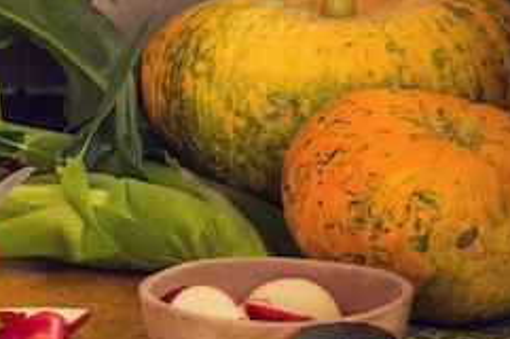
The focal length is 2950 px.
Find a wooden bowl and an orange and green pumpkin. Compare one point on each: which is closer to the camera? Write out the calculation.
Wooden bowl: pixel (259, 335), depth ≈ 191.5 cm
Orange and green pumpkin: pixel (326, 58), depth ≈ 234.1 cm
Compare the depths: 191.5 < 234.1
Closer: wooden bowl
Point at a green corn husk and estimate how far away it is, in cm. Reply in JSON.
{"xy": [106, 219], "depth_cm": 224.5}
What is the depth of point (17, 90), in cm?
322.6
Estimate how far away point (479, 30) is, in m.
2.373
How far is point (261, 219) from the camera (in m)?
2.352
